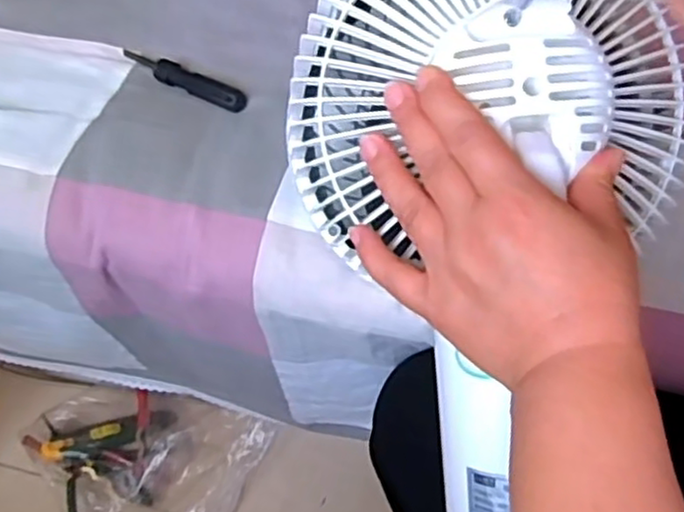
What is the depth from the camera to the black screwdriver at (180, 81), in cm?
54.2
